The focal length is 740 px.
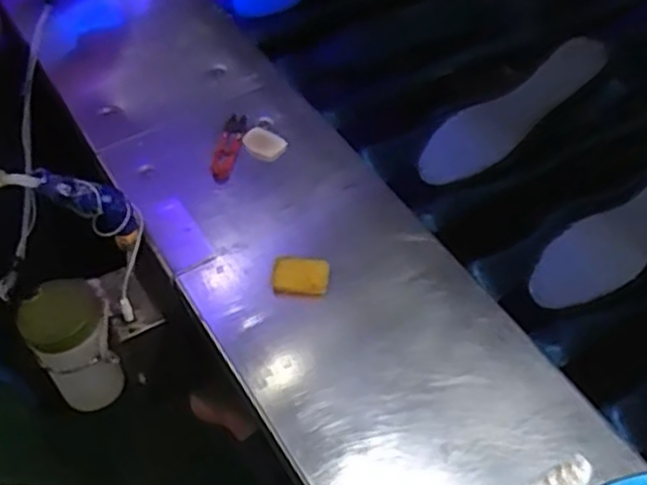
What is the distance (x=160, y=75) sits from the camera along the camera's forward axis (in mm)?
877

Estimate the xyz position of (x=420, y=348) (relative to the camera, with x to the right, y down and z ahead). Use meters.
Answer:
(0.084, 0.093, 0.643)

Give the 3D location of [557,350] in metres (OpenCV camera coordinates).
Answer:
(0.219, 0.101, 0.692)

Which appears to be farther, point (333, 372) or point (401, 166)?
point (401, 166)

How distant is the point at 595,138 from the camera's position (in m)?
0.895

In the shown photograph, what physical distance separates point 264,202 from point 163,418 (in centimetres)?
74.8

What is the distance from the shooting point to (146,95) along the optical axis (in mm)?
860

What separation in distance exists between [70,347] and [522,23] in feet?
2.527

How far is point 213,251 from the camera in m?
0.705

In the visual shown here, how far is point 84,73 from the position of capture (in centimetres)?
92.3

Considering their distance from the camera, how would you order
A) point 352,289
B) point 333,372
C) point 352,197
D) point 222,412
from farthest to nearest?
point 222,412, point 352,197, point 352,289, point 333,372

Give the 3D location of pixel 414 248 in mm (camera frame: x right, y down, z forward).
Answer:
(88, 7, 714)

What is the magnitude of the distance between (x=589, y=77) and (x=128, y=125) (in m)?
0.517

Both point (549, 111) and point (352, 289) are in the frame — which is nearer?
point (352, 289)

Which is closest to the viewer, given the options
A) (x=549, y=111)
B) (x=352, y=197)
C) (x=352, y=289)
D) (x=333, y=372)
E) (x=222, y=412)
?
(x=333, y=372)

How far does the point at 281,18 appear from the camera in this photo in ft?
3.477

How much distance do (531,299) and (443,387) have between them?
187 millimetres

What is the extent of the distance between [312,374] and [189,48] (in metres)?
0.471

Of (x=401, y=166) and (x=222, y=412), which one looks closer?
(x=401, y=166)

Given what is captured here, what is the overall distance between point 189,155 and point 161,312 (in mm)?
172

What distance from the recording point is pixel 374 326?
0.658 metres

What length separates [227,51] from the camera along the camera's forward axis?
899 millimetres

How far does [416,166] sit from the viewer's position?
0.873m
